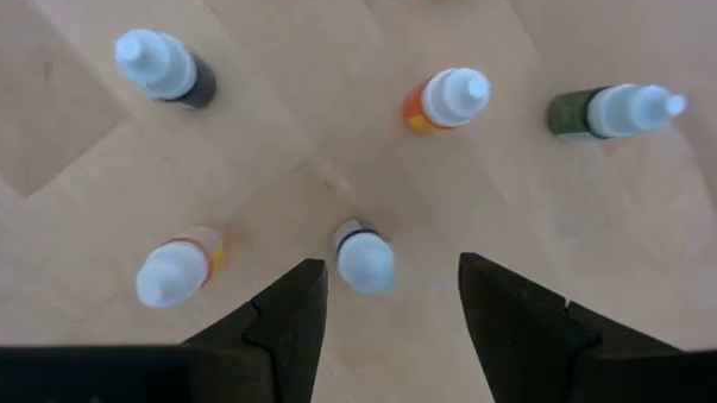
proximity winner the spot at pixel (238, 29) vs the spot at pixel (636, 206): The spot at pixel (238, 29)
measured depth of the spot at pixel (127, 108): 135 mm
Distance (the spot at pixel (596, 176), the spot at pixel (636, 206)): 22 mm
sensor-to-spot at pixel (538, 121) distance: 153 mm
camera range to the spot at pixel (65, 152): 134 mm
